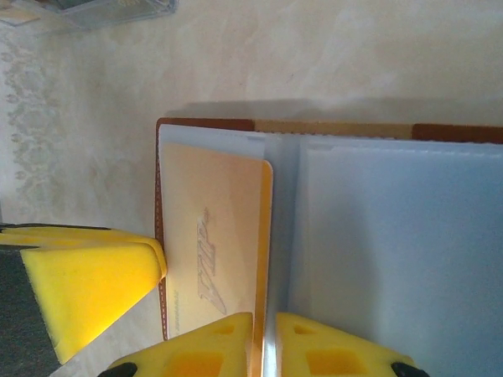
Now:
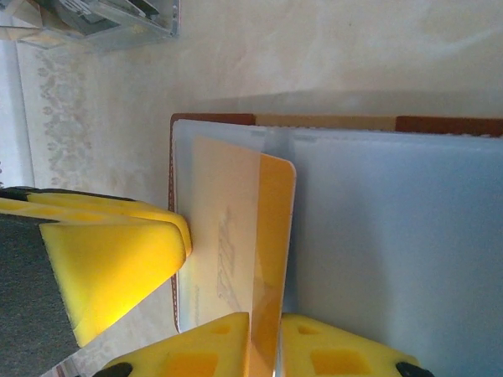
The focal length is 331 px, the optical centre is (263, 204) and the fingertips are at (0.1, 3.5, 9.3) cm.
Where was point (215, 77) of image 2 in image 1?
[218, 57]
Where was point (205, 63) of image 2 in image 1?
[209, 39]
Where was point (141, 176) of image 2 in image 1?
[125, 166]
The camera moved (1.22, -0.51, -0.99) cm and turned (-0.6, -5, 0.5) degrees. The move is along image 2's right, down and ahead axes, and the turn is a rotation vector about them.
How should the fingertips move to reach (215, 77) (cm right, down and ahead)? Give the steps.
Match in image 1: (218, 57)
Lens distortion: small
Corrected for the turn = (218, 57) rotated by (0.6, 5, -0.5) degrees = (246, 54)
Parallax in x = 246 - 215 = 31 px
Pixels from centre = 246 - 263 = -17 px
Depth = (focal length * move right - pixels from centre * move ahead) / parallax = (331 * 1.22 - (-17) * (-0.99)) / 31 = (403.82 - 16.83) / 31 = 386.99 / 31 = 12.5 cm
Right of the camera = (x - centre x) * depth / focal length = (215 - 263) * 12.5 / 331 = -1.8 cm
Down from the camera = (y - centre y) * depth / focal length = (77 - 204) * 12.5 / 331 = -4.8 cm
From the fingertips = (right, down, depth) - fingertips = (-1.8, -4.8, 12.5) - (0.1, 3.5, 9.3) = (-1.9, -8.3, 3.2) cm
Would closing now pinch that exact spot? no
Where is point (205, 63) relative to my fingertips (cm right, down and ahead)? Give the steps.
Match in image 1: (209, 39)
Lens distortion: small
Corrected for the turn = (209, 39) rotated by (0.6, 5, -0.5) degrees = (237, 37)
Parallax in x = 237 - 205 = 32 px
Pixels from centre = 237 - 263 = -26 px
Depth = (focal length * move right - pixels from centre * move ahead) / parallax = (331 * 1.22 - (-26) * (-0.99)) / 32 = (403.82 - 25.74) / 32 = 378.08 / 32 = 11.8 cm
Right of the camera = (x - centre x) * depth / focal length = (205 - 263) * 11.8 / 331 = -2.1 cm
Down from the camera = (y - centre y) * depth / focal length = (63 - 204) * 11.8 / 331 = -5.0 cm
From the fingertips = (right, down, depth) - fingertips = (-2.1, -5.0, 11.8) - (0.1, 3.5, 9.3) = (-2.2, -8.5, 2.5) cm
Would closing now pinch that exact spot? no
